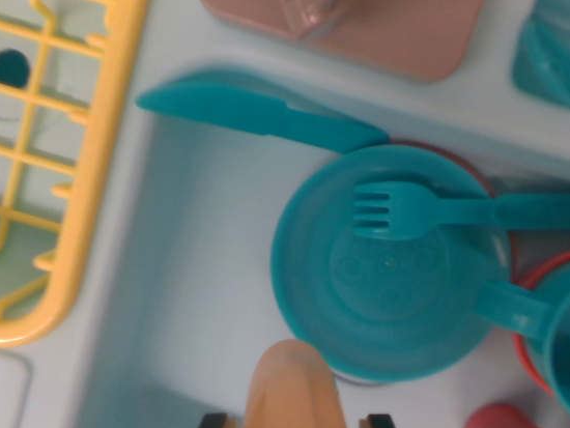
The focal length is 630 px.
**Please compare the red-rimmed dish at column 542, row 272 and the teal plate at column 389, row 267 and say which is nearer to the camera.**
The red-rimmed dish sits closer.

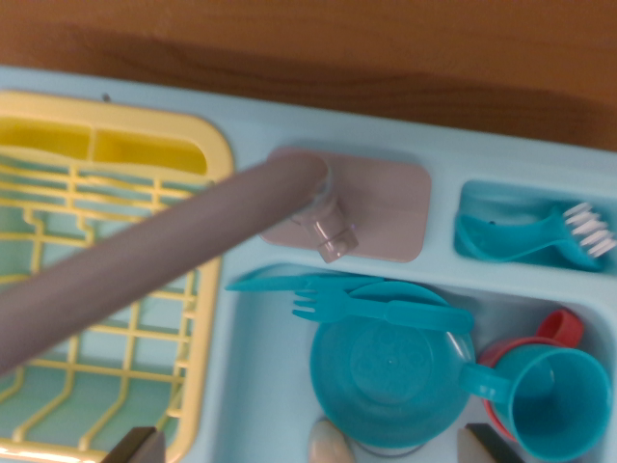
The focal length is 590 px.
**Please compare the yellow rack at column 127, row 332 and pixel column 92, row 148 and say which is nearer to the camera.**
Pixel column 92, row 148 sits closer.

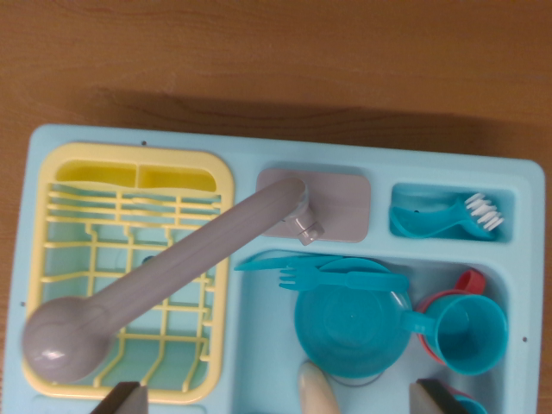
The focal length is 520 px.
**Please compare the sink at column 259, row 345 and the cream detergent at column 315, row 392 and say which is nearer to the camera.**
The cream detergent sits closer.

